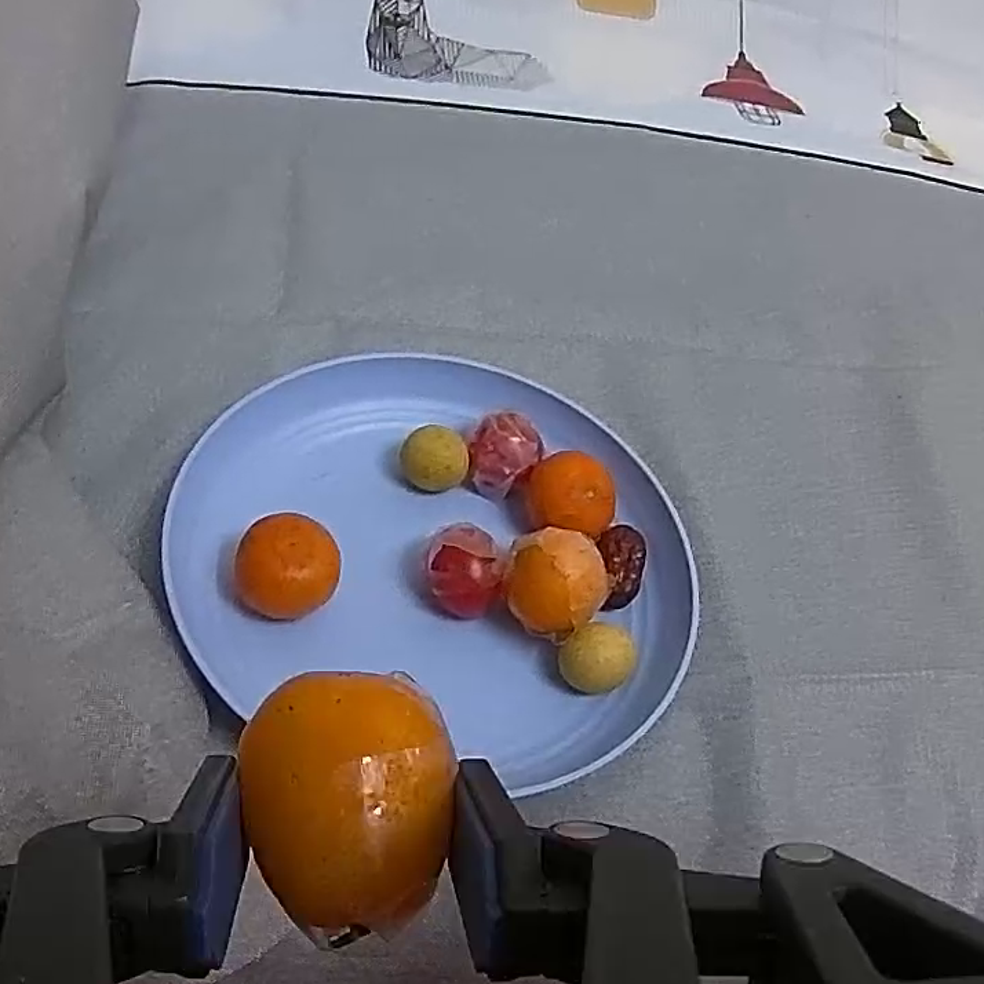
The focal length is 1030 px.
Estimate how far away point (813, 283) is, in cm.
53.1
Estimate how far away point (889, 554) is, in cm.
41.6
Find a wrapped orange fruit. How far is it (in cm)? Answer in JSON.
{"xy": [345, 809], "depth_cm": 13.1}
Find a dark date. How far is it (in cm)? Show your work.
Pixel: (622, 562)
Endpoints: (620, 522), (626, 606)
Size in the image = √((626 − 620)² + (606 − 522)²) = 84 px
Actual size ≈ 3.3 cm
Depth = focal length × actual size / size in the image = 1030 × 3.3 / 84 = 40.5 cm
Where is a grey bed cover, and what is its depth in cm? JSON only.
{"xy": [935, 469], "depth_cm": 45.0}
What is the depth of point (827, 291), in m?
0.53
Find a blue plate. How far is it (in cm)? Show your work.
Pixel: (244, 495)
Endpoints: (170, 486), (698, 637)
Size in the image = √((698 − 170)² + (637 − 486)²) = 549 px
Actual size ≈ 20.1 cm
Depth = focal length × actual size / size in the image = 1030 × 20.1 / 549 = 37.7 cm
